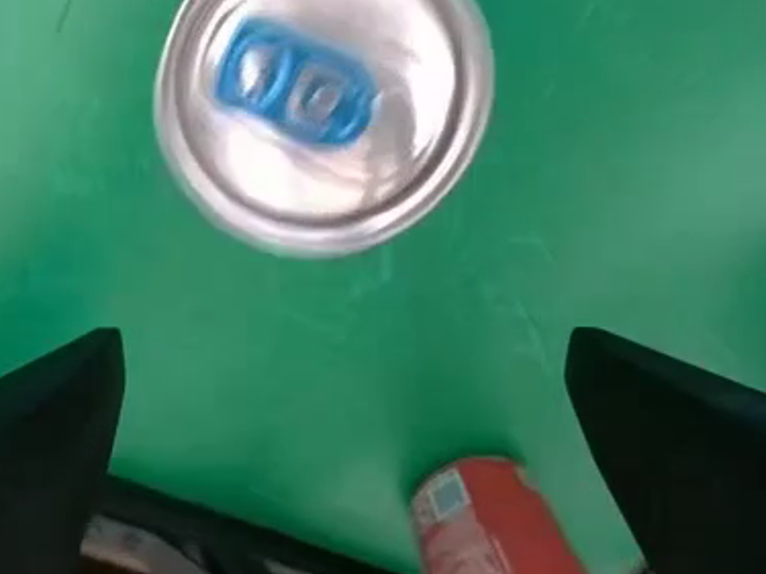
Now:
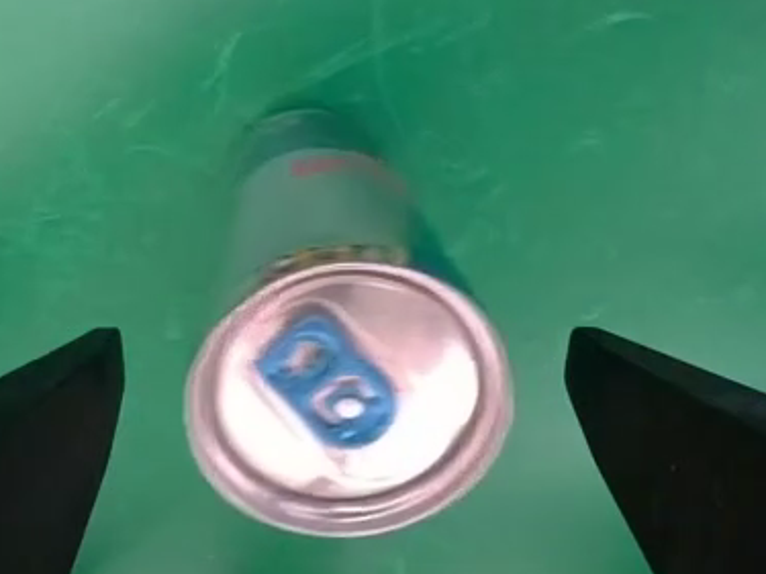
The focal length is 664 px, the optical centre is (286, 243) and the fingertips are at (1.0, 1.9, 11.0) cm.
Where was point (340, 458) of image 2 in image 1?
[346, 164]
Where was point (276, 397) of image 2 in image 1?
[261, 124]
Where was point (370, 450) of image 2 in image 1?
[367, 140]
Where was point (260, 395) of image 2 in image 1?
[251, 130]
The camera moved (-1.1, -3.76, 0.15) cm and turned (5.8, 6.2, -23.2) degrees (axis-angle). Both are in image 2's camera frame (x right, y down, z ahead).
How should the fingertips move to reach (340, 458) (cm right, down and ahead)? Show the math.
Same point in image 1: (346, 164)
Lens distortion: small
Corrected for the turn = (346, 164) rotated by (-5.8, -6.2, 23.2) degrees = (288, 245)
Shift in y = 245 - 458 = -213 px
Pixels from centre = 245 - 243 = 2 px
Depth = (focal length × move down - pixels from centre × move ahead) / shift = (664 × (-3.76) - 2 × 0.15) / (-213) = (-2496.64 - 0.3) / (-213) = -2496.94 / (-213) = 11.7 cm
Right of the camera = (x - centre x) × depth / focal length = (340 - 286) × 11.7 / 664 = 1.0 cm
Down from the camera = (y - centre y) × depth / focal length = (458 - 243) × 11.7 / 664 = 3.8 cm
From the fingertips = (right, down, depth) - fingertips = (1.0, 3.8, 11.7) - (1.0, 1.9, 11.0) = (0.0, 1.9, 0.7) cm
If I closed now, would that point be between the fingertips? no
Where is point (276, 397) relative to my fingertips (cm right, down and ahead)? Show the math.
Same point in image 1: (261, 124)
Lens distortion: small
Corrected for the turn = (261, 124) rotated by (-5.8, -6.2, 23.2) degrees = (227, 176)
Shift in y = 176 - 397 = -221 px
Pixels from centre = 176 - 243 = -67 px
Depth = (focal length × move down - pixels from centre × move ahead) / shift = (664 × (-3.76) - (-67) × 0.15) / (-221) = (-2496.64 - (-10.05)) / (-221) = -2486.59 / (-221) = 11.3 cm
Right of the camera = (x - centre x) × depth / focal length = (276 - 286) × 11.3 / 664 = -0.2 cm
Down from the camera = (y - centre y) × depth / focal length = (397 - 243) × 11.3 / 664 = 2.6 cm
From the fingertips = (right, down, depth) - fingertips = (-0.2, 2.6, 11.3) - (1.0, 1.9, 11.0) = (-1.2, 0.7, 0.3) cm
If I closed now, would that point be between the fingertips? yes
